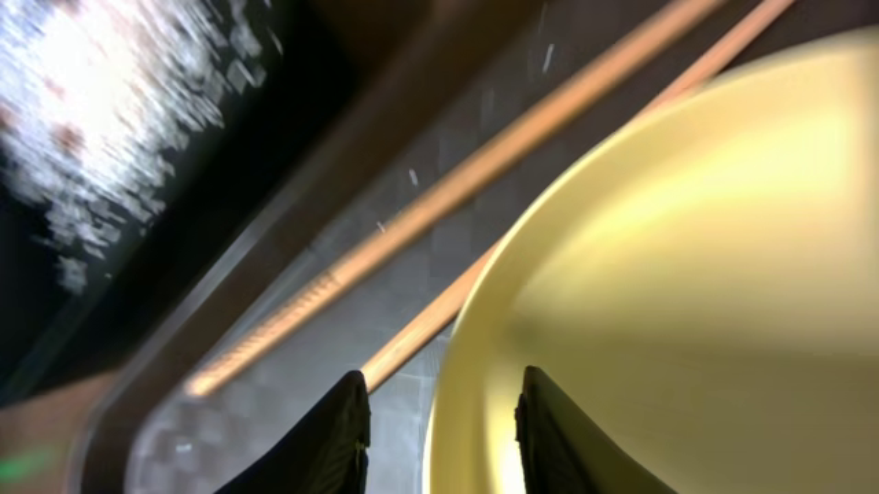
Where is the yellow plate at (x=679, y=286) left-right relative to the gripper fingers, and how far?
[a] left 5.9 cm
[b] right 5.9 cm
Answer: b
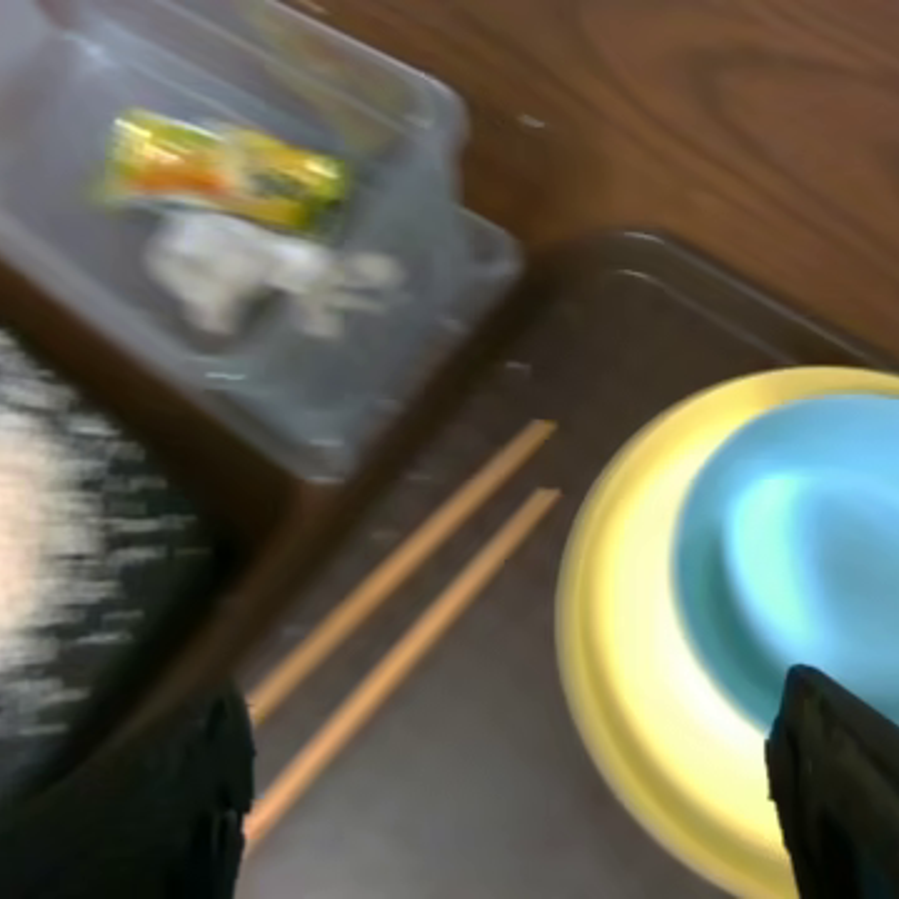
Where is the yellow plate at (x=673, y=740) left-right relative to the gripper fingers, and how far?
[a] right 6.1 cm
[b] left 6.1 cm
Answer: a
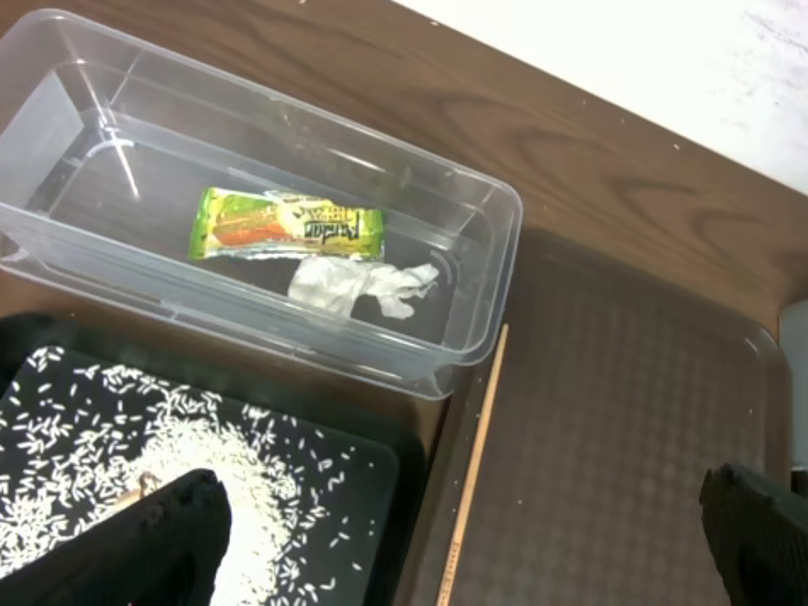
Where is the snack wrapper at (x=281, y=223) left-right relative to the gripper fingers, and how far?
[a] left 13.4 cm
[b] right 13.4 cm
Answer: a
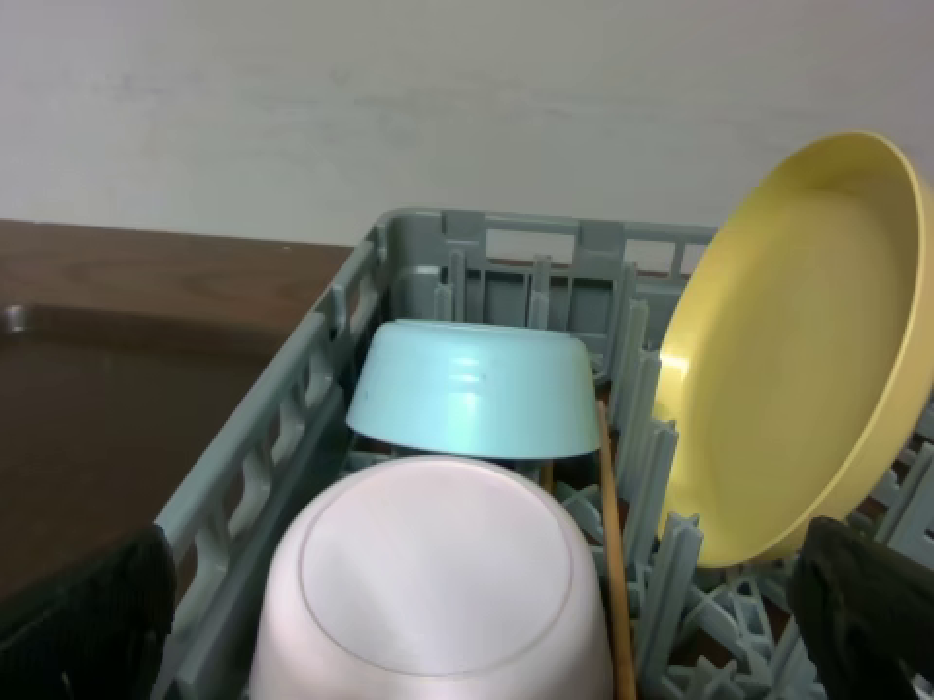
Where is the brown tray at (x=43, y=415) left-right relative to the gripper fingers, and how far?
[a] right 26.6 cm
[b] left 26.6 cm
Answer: b
